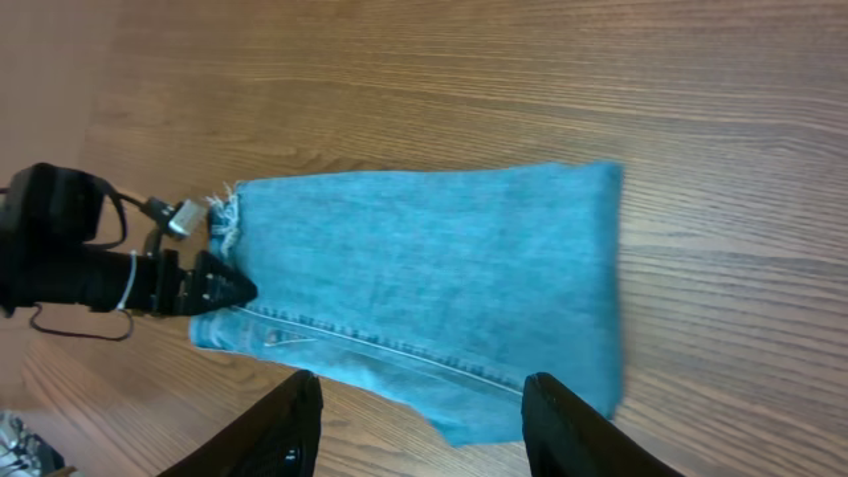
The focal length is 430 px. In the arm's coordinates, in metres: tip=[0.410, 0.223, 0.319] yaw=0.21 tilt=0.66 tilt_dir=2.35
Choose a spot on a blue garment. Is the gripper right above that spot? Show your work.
Blue garment: pixel (431, 276)
Going straight down, the gripper lands at: (557, 315)
Gap right in the picture ≈ -0.123 m
Gap up in the picture ≈ 0.035 m
Picture right, in the arm's axes = (cos(yaw), sin(yaw)) = (cos(0.21), sin(0.21)) = (0.978, 0.208)
Picture up, in the arm's axes = (-sin(yaw), cos(yaw)) = (-0.208, 0.978)
Move = gap right × picture right + gap up × picture up = -0.123 × (0.978, 0.208) + 0.035 × (-0.208, 0.978) = (-0.128, 0.009) m
New position = tip + move = (0.410, 0.223) + (-0.128, 0.009) = (0.282, 0.232) m
Distance to move = √((-0.128)² + 0.009²) = 0.128 m
Lined up (within 0.02 m)? 0.128 ≥ 0.02, so no
